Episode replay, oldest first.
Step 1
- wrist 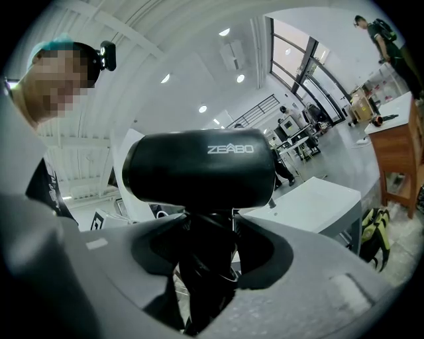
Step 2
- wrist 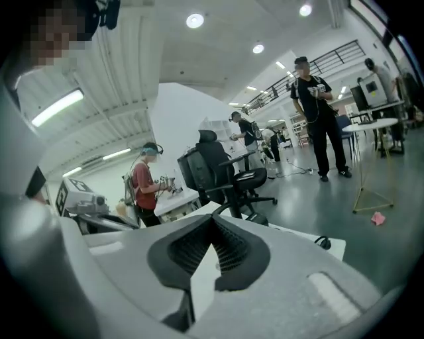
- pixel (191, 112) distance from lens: 2377 mm.
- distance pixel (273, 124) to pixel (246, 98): 2104 mm.
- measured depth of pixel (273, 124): 4377 mm.
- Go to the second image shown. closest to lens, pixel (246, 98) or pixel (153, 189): Pixel (153, 189).
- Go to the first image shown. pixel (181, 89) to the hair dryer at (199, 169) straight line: 5257 mm.
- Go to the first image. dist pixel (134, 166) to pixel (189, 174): 55 mm.
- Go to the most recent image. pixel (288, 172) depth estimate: 1755 mm.
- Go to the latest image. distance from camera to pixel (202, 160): 1400 mm.
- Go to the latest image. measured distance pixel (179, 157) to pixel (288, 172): 2213 mm.
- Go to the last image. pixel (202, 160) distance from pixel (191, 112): 1681 mm.
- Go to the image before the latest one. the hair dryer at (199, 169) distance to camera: 76 mm.
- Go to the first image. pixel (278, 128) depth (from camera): 2428 mm.
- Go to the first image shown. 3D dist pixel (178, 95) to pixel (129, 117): 3646 mm.
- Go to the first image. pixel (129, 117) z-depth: 1266 mm.
